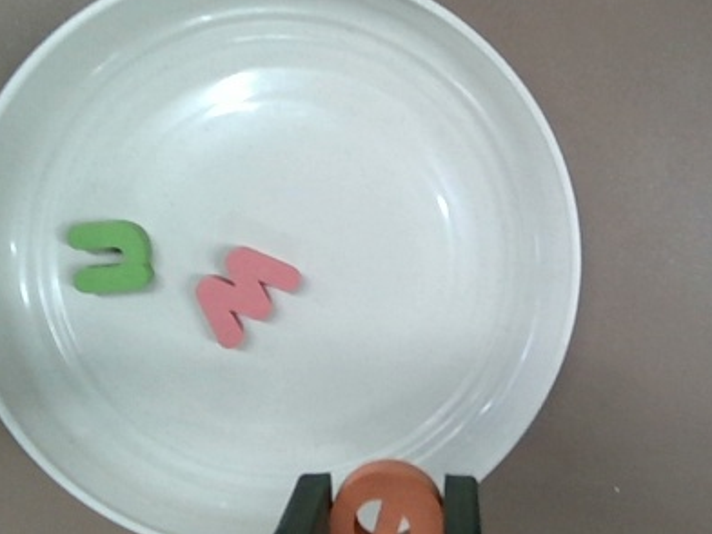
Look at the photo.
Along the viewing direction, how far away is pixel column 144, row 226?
Its depth is about 9.7 inches.

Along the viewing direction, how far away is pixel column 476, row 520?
Its depth is about 5.3 inches.

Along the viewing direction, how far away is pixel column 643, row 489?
Its depth is about 10.9 inches.

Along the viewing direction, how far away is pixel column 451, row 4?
Its depth is about 9.7 inches.

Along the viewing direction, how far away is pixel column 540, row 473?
Its depth is about 10.8 inches.

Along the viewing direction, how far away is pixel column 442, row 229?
Its depth is about 9.9 inches.

